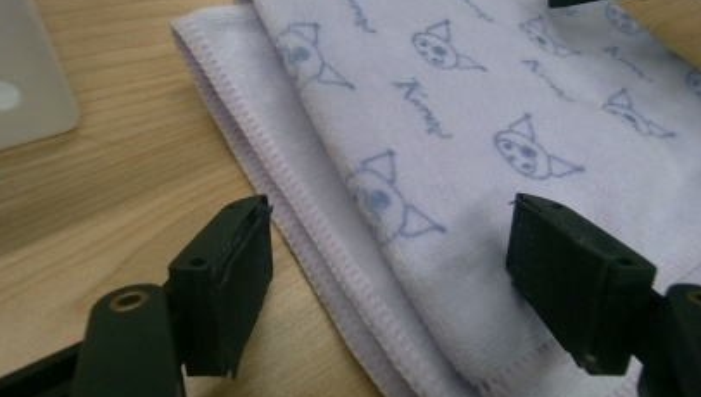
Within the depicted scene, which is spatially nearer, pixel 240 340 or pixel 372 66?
pixel 240 340

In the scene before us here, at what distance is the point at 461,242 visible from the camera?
3.68 inches

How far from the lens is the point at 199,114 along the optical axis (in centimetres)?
13.6

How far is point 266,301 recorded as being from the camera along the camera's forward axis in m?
0.11

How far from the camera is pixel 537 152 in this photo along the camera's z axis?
115mm

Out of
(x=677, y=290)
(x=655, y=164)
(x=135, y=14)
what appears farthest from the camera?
(x=135, y=14)

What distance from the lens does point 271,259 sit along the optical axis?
0.11 m

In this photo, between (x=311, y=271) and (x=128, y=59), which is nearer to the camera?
(x=311, y=271)

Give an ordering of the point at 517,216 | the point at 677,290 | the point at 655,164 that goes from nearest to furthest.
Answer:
1. the point at 677,290
2. the point at 517,216
3. the point at 655,164

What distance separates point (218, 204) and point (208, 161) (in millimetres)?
17

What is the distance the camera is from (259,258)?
0.09m

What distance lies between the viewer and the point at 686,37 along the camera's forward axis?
0.809 ft

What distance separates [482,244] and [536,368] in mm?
29

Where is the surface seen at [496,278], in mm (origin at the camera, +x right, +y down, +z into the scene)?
(35, 19, 89)

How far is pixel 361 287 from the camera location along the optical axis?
101 mm

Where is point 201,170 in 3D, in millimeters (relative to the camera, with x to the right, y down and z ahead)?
(-49, -9, 124)

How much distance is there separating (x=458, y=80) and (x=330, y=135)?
0.189 feet

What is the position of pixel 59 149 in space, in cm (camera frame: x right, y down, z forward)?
(-9.2, -1.6, 11.8)

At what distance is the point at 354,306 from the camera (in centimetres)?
10.2

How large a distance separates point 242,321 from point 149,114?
3.65 inches

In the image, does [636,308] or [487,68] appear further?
[487,68]

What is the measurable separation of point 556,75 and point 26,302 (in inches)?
7.59

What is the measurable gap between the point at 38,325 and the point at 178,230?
3.9 cm
